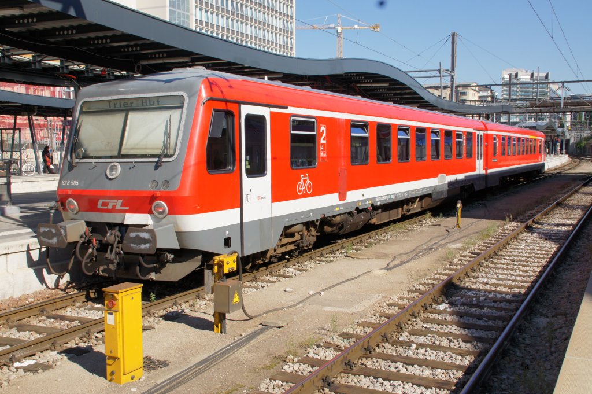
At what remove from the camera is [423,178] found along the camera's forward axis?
15031 mm

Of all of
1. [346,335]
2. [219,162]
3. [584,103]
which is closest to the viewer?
[346,335]

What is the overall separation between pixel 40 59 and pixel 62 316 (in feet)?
27.3

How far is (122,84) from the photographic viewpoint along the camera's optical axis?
793 centimetres

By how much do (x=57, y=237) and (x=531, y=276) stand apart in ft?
25.0

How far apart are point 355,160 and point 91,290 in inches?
228

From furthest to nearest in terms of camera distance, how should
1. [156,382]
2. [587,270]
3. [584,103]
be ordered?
1. [584,103]
2. [587,270]
3. [156,382]

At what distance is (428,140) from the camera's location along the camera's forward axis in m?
15.2

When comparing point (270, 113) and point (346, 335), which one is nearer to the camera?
point (346, 335)

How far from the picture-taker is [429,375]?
5391 mm

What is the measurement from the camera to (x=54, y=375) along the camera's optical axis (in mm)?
5379

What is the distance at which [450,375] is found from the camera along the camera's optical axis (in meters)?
5.40

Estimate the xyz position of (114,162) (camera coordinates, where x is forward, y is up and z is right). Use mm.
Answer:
(7676, 481, -2562)

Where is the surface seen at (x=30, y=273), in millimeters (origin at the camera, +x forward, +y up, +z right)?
(8180, -1155, -3989)

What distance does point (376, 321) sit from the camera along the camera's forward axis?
273 inches

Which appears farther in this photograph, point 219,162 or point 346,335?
point 219,162

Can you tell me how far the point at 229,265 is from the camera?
6.70 m

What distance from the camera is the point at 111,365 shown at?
17.1 feet

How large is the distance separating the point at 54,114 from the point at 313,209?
20.3 m

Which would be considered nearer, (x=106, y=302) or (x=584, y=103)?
(x=106, y=302)

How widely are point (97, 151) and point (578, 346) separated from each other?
658cm

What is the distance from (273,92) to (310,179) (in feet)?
5.87

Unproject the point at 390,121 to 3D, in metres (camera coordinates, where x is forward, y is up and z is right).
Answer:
(12.91, 1.80, 2.24)
